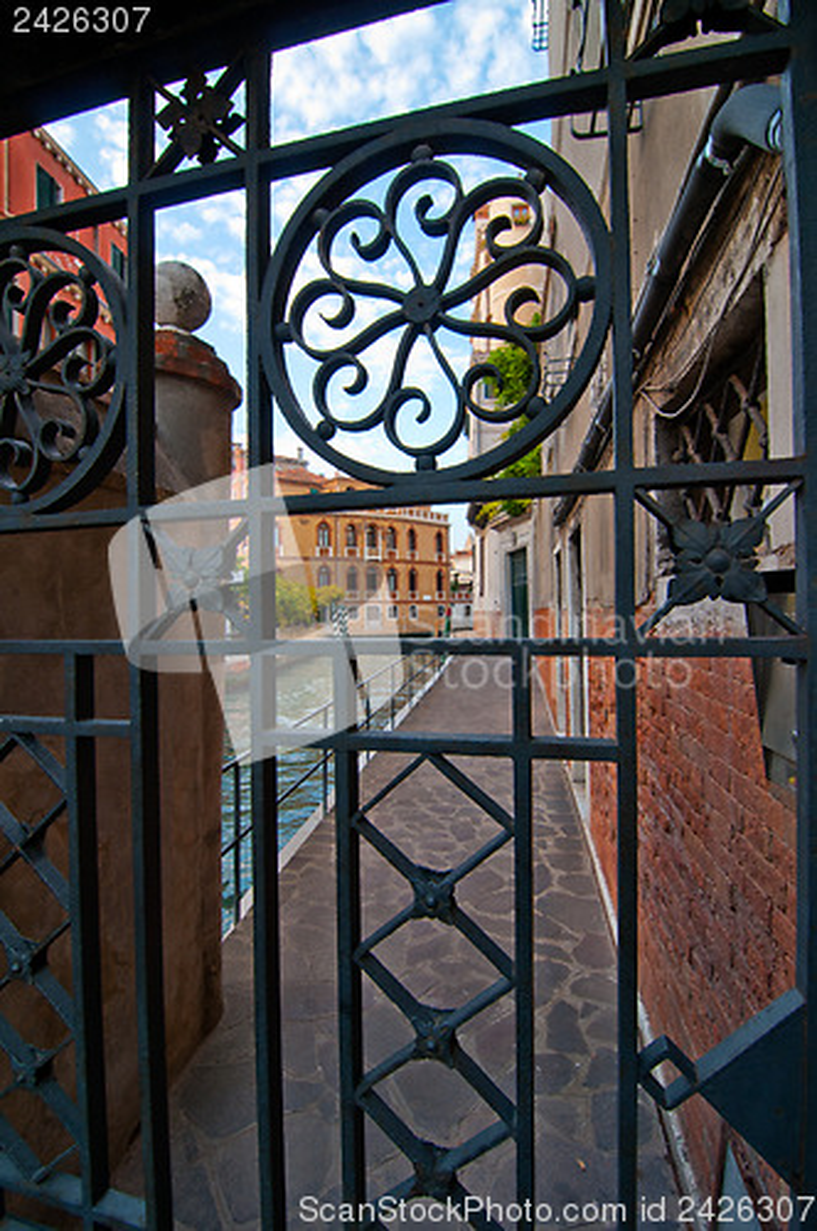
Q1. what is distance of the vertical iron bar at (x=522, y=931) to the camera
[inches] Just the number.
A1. 31.3

